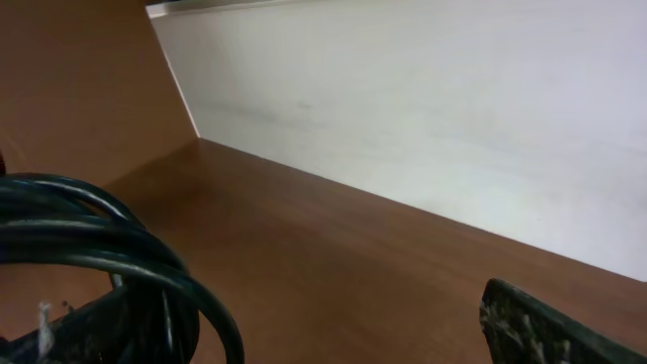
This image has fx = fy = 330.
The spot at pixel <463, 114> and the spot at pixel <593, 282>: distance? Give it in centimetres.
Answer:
29 cm.
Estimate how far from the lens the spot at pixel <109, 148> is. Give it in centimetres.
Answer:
89 cm.
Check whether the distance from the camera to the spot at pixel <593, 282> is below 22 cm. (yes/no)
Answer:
No.
